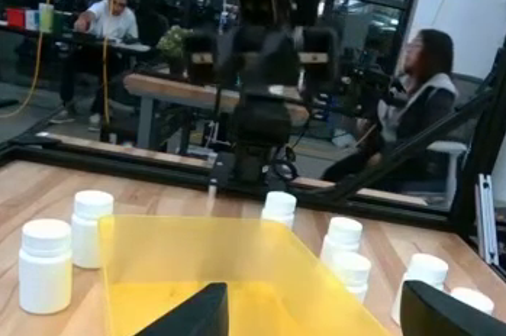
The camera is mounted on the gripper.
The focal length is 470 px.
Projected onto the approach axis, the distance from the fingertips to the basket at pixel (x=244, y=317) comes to 28 centimeters.
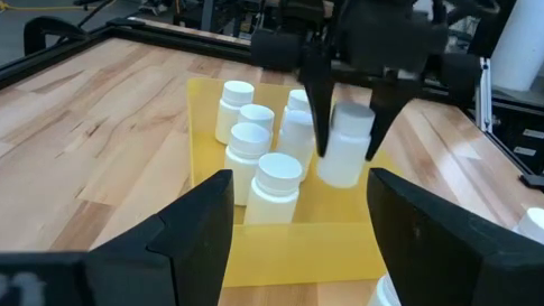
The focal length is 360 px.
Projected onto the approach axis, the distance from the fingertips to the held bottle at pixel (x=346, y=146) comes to 19 centimeters.
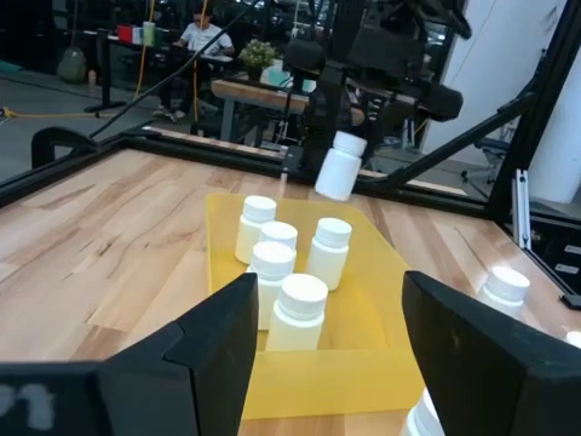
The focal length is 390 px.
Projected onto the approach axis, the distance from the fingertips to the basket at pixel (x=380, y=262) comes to 28 centimeters.
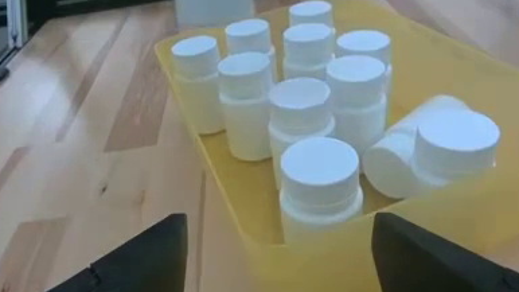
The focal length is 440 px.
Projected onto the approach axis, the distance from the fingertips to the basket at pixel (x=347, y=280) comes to 7 centimeters.
